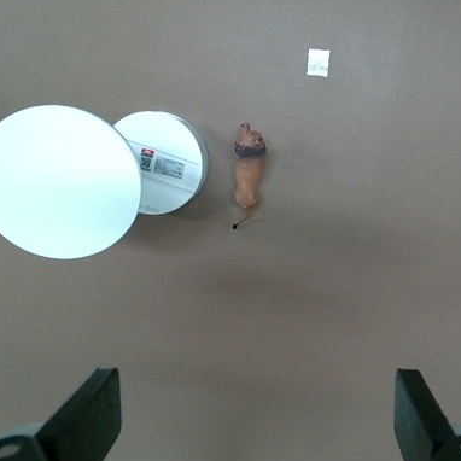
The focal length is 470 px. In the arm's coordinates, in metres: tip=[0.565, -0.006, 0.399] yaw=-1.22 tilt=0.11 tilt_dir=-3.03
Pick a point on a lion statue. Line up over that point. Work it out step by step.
Lion statue: pixel (250, 169)
Going straight down, the gripper lands at: (288, 189)
Gap right in the picture ~ -0.040 m
Gap up in the picture ~ 0.032 m
Picture right, in the arm's axes = (cos(yaw), sin(yaw)) = (cos(-1.22), sin(-1.22)) = (0.344, -0.939)
Picture up, in the arm's axes = (-sin(yaw), cos(yaw)) = (0.939, 0.344)
Move = gap right * picture right + gap up * picture up = -0.040 * (0.344, -0.939) + 0.032 * (0.939, 0.344) = (0.016, 0.049) m
Goal = tip + move = (0.565, -0.006) + (0.016, 0.049) = (0.581, 0.043) m
Distance to move = sqrt(0.016**2 + 0.049**2) = 0.052 m
Lined up before the move (within 0.02 m)? 0.052 >= 0.02, so no
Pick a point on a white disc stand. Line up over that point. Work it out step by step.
White disc stand: pixel (57, 181)
Going straight down, the gripper lands at: (288, 189)
Gap right in the picture ~ -0.163 m
Gap up in the picture ~ 0.046 m
Picture right, in the arm's axes = (cos(yaw), sin(yaw)) = (cos(-1.22), sin(-1.22)) = (0.344, -0.939)
Picture up, in the arm's axes = (-sin(yaw), cos(yaw)) = (0.939, 0.344)
Move = gap right * picture right + gap up * picture up = -0.163 * (0.344, -0.939) + 0.046 * (0.939, 0.344) = (-0.013, 0.169) m
Goal = tip + move = (0.565, -0.006) + (-0.013, 0.169) = (0.552, 0.163) m
Distance to move = sqrt((-0.013)**2 + 0.169**2) = 0.169 m
Lined up before the move (within 0.02 m)? 0.169 >= 0.02, so no
